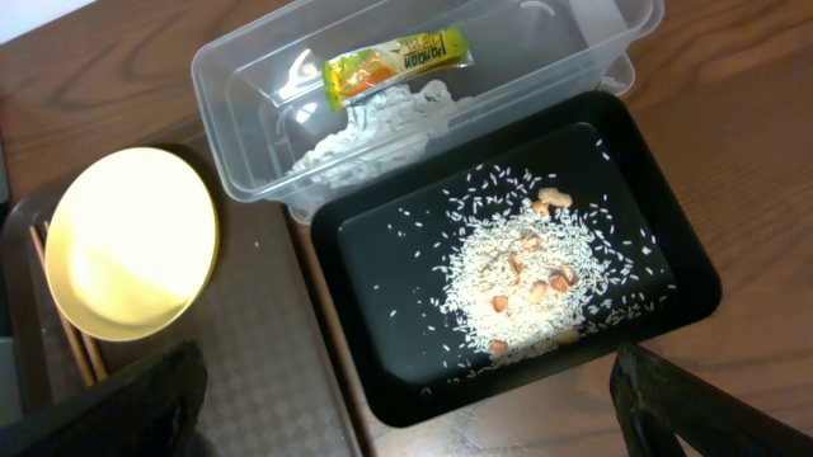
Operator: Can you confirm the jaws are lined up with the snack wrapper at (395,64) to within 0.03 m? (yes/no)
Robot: no
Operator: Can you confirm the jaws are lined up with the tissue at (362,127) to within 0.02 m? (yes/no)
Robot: no
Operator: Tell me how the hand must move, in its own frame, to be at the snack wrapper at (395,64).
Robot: 0.9 cm to the left, then 5.1 cm up, then 32.2 cm forward.
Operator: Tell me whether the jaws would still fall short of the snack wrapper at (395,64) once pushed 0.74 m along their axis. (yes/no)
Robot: no
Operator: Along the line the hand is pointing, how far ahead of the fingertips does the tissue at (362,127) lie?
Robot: About 30.2 cm.
